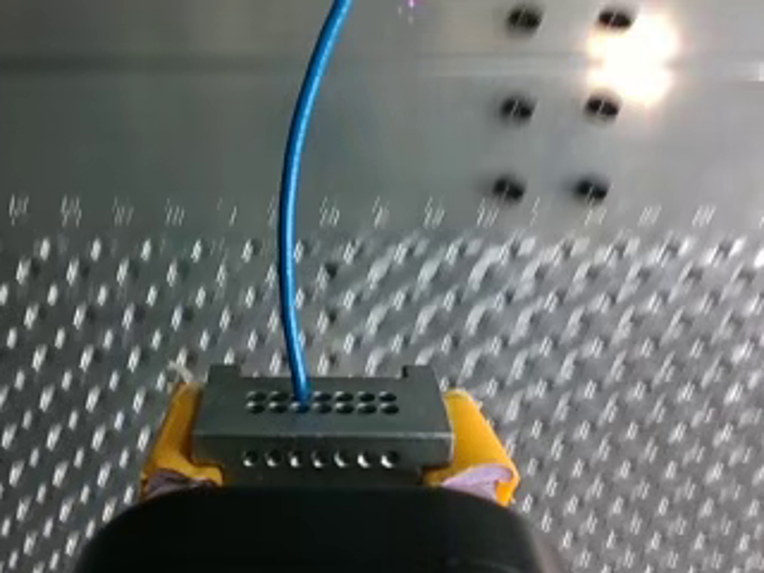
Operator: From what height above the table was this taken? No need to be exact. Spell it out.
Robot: twenty-seven centimetres
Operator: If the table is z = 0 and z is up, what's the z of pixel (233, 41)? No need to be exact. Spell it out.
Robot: zero centimetres
